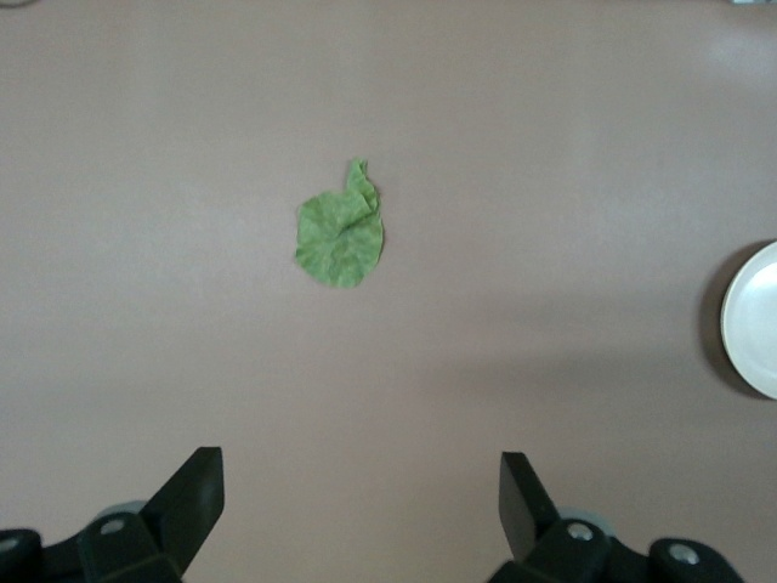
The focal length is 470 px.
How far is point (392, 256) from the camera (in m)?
0.566
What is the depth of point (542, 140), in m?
0.559
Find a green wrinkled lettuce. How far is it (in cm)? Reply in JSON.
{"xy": [341, 225], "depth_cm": 55.1}
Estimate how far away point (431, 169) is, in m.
0.561
